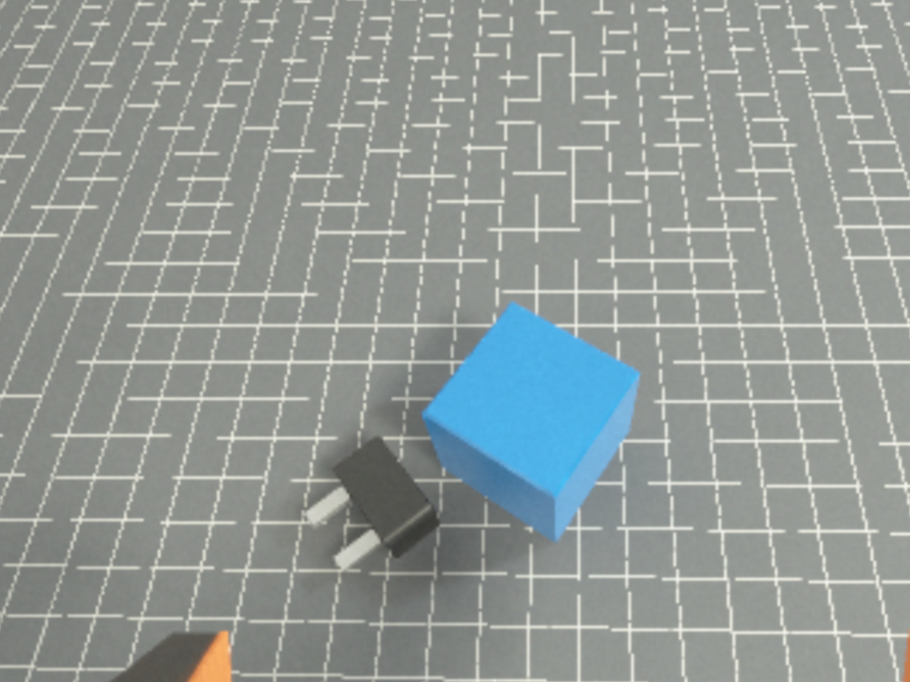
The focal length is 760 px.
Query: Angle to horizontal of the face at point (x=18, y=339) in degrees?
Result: 0 deg.
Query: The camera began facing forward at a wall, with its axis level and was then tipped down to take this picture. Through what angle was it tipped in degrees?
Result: 59 deg.
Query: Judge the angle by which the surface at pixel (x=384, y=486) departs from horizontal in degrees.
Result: 0 deg.
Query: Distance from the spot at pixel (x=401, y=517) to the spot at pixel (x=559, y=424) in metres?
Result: 0.072 meters.
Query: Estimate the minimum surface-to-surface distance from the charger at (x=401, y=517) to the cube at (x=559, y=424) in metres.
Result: 0.014 meters.
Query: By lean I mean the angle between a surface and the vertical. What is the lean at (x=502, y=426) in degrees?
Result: 90 deg.
